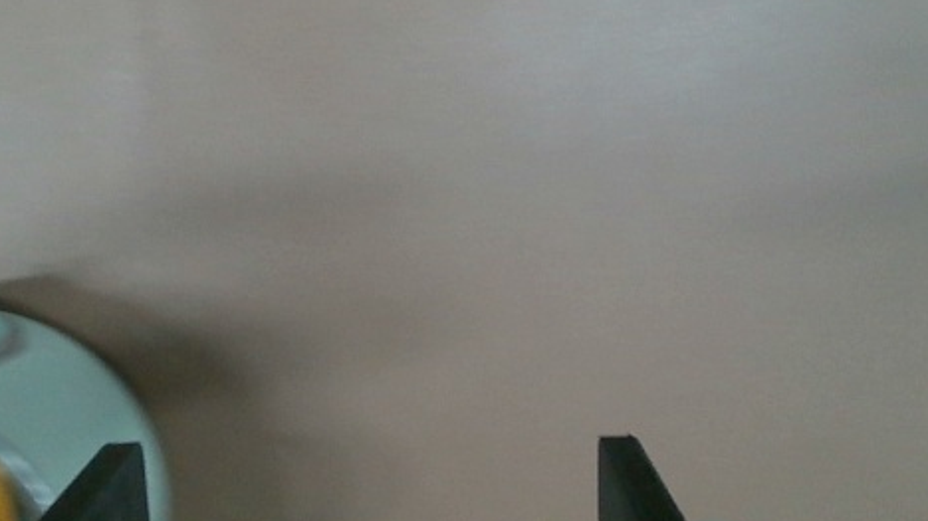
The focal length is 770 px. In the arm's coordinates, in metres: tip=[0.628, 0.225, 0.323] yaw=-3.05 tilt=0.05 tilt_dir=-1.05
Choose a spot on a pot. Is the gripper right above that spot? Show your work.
Pot: at (6, 357)
Where the gripper would land: (416, 231)
Gap right in the picture ≈ -0.220 m
Gap up in the picture ≈ -0.055 m
Picture right, in the arm's axes = (cos(yaw), sin(yaw)) = (cos(-3.05), sin(-3.05)) = (-0.996, -0.091)
Picture up, in the arm's axes = (-sin(yaw), cos(yaw)) = (0.091, -0.996)
Move = gap right × picture right + gap up × picture up = -0.220 × (-0.996, -0.091) + (-0.055) × (0.091, -0.996) = (0.214, 0.075) m
New position = tip + move = (0.628, 0.225) + (0.214, 0.075) = (0.842, 0.300) m
Length of the move = √(0.214² + 0.075²) = 0.227 m
Lined up (within 0.02 m)? 0.227 ≥ 0.02, so no
